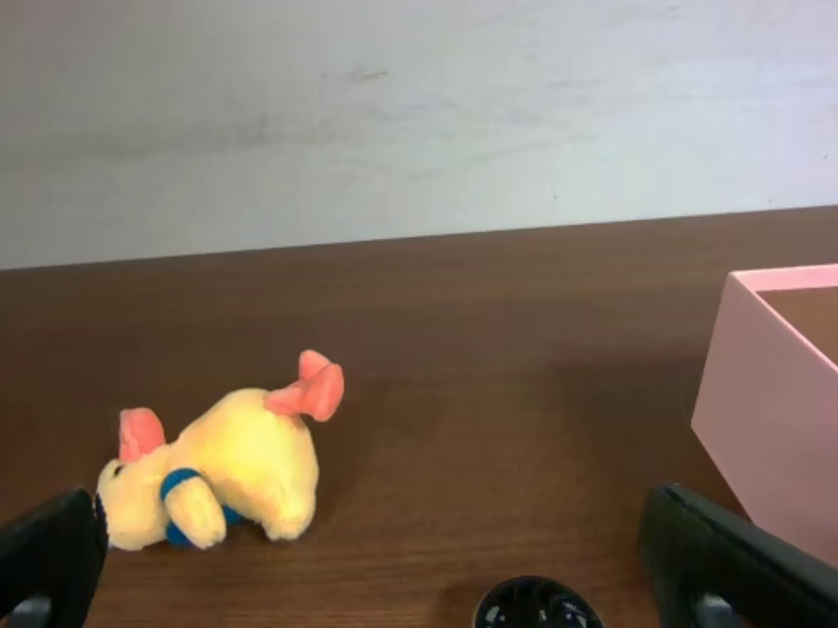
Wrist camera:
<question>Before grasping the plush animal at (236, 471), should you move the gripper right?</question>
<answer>no</answer>
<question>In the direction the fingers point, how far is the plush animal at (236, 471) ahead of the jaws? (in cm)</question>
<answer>14.9 cm</answer>
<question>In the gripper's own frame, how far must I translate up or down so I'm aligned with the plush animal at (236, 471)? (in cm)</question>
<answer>down by 12.2 cm</answer>
